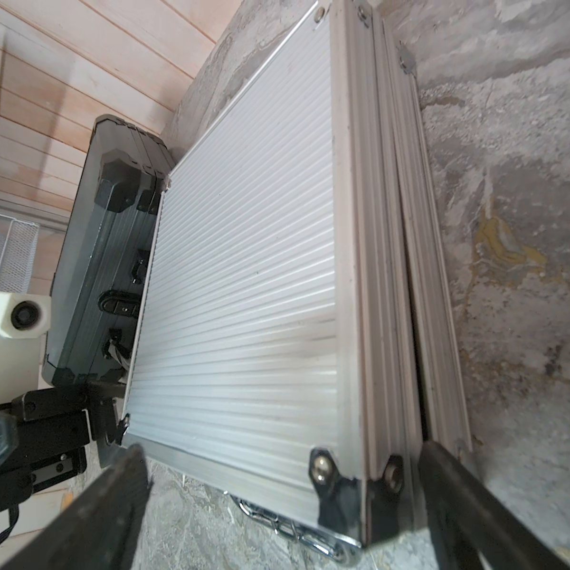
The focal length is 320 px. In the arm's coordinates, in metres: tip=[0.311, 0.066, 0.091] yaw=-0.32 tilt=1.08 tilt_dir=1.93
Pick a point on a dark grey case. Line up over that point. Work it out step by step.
Dark grey case: pixel (128, 159)
Spot straight below the gripper: (321, 457)
Error right in the picture ≈ -0.262 m
Error up in the picture ≈ 0.241 m
Picture right, in the arm's axes = (cos(yaw), sin(yaw)) = (cos(-0.32), sin(-0.32)) = (0.949, -0.315)
Picture up, in the arm's axes = (-sin(yaw), cos(yaw)) = (0.315, 0.949)
Move = error right × picture right + error up × picture up = -0.262 × (0.949, -0.315) + 0.241 × (0.315, 0.949) = (-0.173, 0.311) m
New position = tip + move = (0.311, 0.066) + (-0.173, 0.311) = (0.138, 0.377) m
Length of the move = √((-0.173)² + 0.311²) = 0.356 m
Lined up before the move (within 0.02 m)? 0.356 ≥ 0.02, so no
